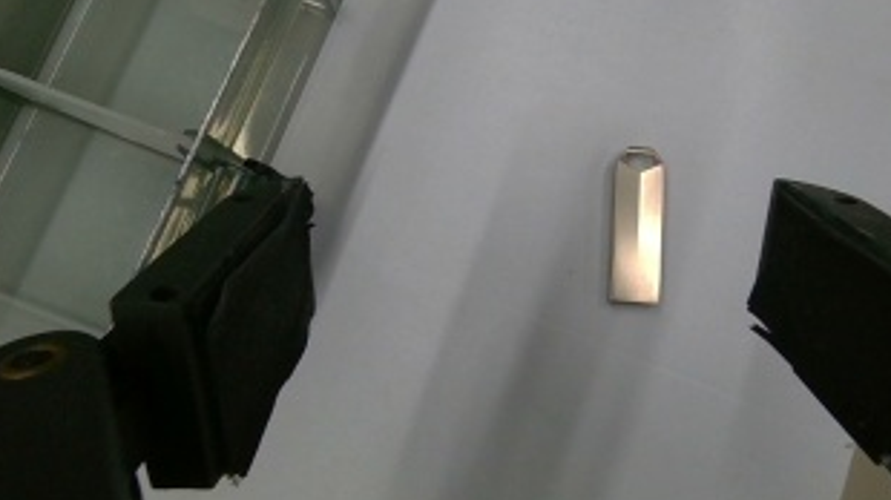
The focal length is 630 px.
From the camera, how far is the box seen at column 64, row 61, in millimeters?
It's 157 mm away.
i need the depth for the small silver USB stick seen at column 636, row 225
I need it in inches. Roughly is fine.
The camera is 6 in from the small silver USB stick seen at column 636, row 225.
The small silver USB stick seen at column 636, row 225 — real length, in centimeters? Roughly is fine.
around 4 cm
